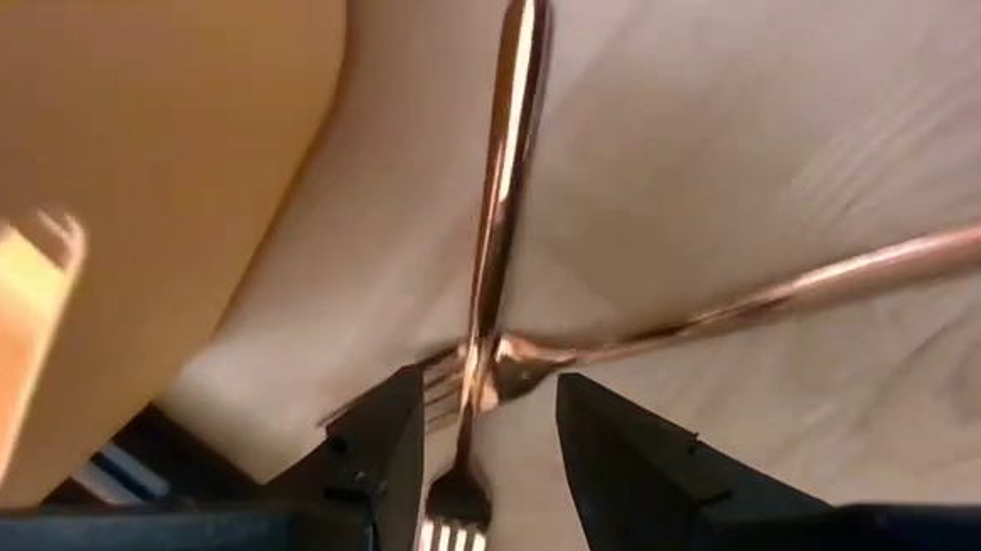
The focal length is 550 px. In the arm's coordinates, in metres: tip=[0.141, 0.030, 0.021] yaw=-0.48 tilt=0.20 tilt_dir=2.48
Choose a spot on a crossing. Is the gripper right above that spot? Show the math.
Crossing: at (484, 363)
Going straight down, the gripper lands at: (515, 329)
Gap right in the picture ≈ -0.008 m
Gap up in the picture ≈ -0.011 m
Picture right, in the arm's axes = (cos(yaw), sin(yaw)) = (cos(-0.48), sin(-0.48)) = (0.887, -0.462)
Picture up, in the arm's axes = (-sin(yaw), cos(yaw)) = (0.462, 0.887)
Move = gap right × picture right + gap up × picture up = -0.008 × (0.887, -0.462) + (-0.011) × (0.462, 0.887) = (-0.012, -0.006) m
Goal = tip + move = (0.141, 0.030) + (-0.012, -0.006) = (0.129, 0.024) m
Distance to move = √((-0.012)² + (-0.006)²) = 0.013 m
Lined up (within 0.02 m)? 0.013 < 0.02, so yes
